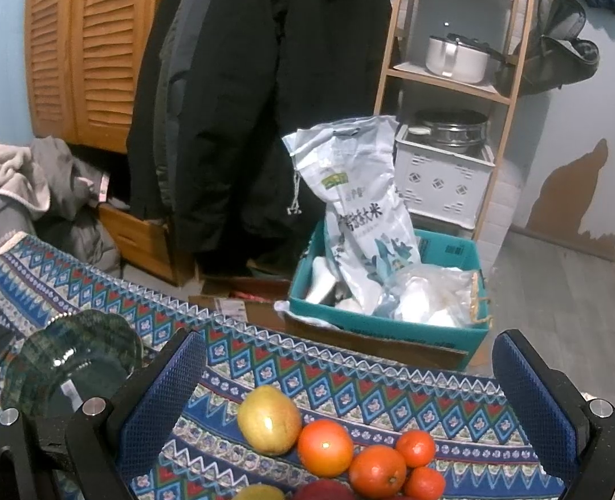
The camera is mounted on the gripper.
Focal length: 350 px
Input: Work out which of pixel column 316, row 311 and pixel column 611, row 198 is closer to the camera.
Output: Pixel column 316, row 311 is in front.
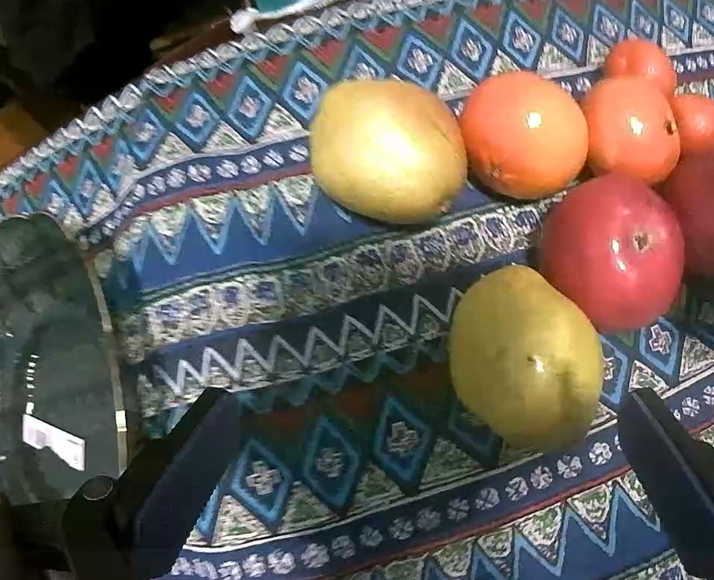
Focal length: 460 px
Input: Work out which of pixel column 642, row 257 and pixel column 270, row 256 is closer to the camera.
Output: Pixel column 642, row 257 is in front.
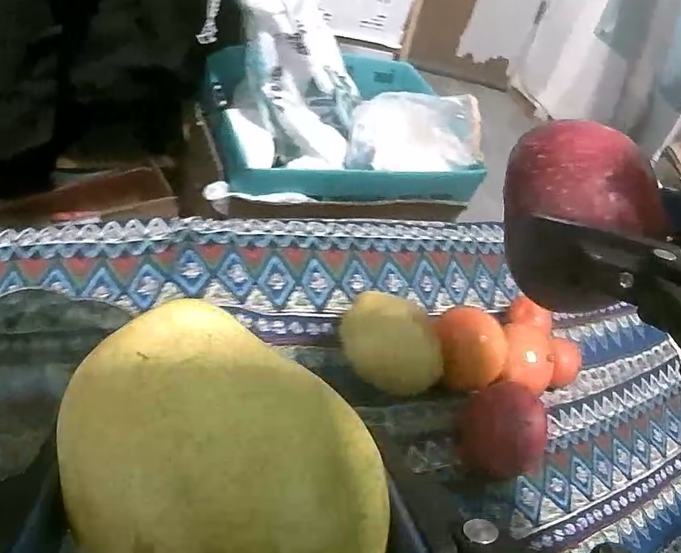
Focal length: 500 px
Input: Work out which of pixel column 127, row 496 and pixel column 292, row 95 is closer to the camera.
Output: Pixel column 127, row 496 is in front.
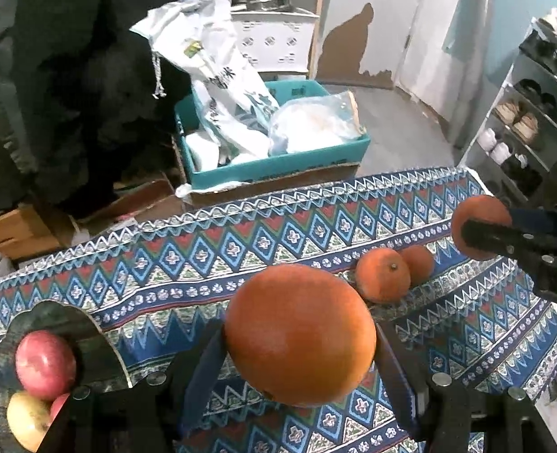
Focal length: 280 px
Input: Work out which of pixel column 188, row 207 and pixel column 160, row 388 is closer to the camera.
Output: Pixel column 160, row 388 is in front.
